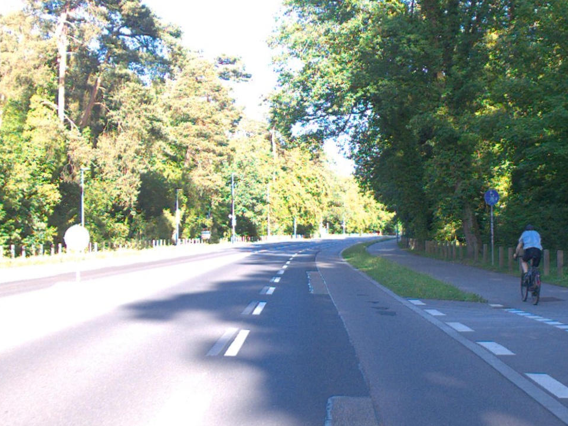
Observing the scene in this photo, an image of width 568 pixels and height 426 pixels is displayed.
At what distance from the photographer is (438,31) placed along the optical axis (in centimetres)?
4252

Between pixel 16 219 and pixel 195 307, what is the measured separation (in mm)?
33264

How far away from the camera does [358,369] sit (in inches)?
424

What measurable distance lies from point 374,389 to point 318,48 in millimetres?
39870

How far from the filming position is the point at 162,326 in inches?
613

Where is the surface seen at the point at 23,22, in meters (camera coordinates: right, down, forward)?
(-14.68, -10.25, 55.12)

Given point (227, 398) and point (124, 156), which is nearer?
point (227, 398)

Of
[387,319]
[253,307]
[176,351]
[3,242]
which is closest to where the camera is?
[176,351]

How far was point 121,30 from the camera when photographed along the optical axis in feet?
224

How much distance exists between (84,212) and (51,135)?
14579 millimetres

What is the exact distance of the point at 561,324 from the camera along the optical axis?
15.4 metres

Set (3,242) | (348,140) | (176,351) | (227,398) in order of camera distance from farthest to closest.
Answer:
(348,140), (3,242), (176,351), (227,398)

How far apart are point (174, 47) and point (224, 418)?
61.8m

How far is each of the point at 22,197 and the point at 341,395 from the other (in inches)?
1731

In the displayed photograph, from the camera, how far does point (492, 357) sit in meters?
11.5

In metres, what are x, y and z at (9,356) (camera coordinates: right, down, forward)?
(-3.39, 1.69, 11.99)

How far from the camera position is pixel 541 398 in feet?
28.7

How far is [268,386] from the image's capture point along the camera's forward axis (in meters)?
9.51

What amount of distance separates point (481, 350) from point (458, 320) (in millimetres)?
4478

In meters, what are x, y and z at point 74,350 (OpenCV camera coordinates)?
(-2.67, 1.68, 12.33)

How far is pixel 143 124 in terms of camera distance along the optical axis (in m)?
68.5

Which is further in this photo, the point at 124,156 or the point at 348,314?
the point at 124,156

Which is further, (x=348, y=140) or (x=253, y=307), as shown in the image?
(x=348, y=140)
